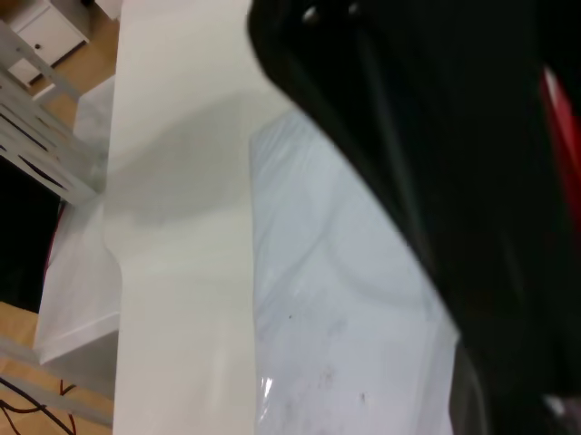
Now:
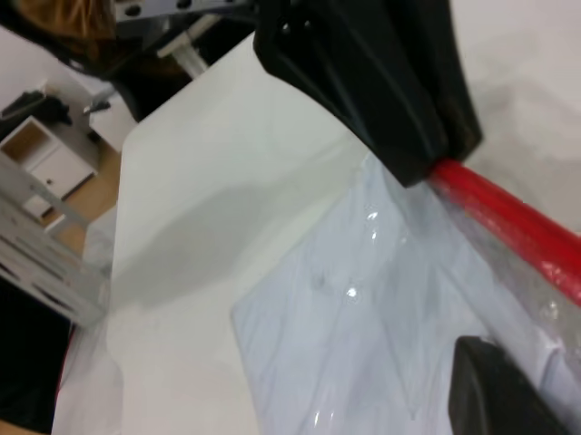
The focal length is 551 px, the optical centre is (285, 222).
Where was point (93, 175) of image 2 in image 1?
[84, 43]
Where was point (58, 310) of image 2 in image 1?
[47, 186]
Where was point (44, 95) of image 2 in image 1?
out of view
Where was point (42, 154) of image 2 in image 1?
[30, 15]
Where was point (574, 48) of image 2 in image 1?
out of view
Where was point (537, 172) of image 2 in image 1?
out of view
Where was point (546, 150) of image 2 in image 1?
out of view
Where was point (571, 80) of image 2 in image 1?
out of view
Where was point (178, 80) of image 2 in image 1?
out of view
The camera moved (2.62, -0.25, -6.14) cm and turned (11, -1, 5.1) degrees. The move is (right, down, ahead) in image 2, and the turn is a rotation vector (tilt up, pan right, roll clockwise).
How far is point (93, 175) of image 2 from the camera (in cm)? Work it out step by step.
Match in image 1: (84, 43)
Lens distortion: small
Without the rotation = (84, 43) rotated by (-11, 1, -5.1) degrees = (93, 172)
Shift in y = 172 - 175 = -3 px, too small to triangulate
Depth ≈ 273.4 cm
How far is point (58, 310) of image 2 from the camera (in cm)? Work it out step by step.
Match in image 1: (47, 186)
Lens distortion: small
Without the rotation = (47, 186) rotated by (-11, 1, -5.1) degrees = (59, 313)
Shift in y = 313 - 310 = 3 px, too small to triangulate
Depth ≈ 108.6 cm
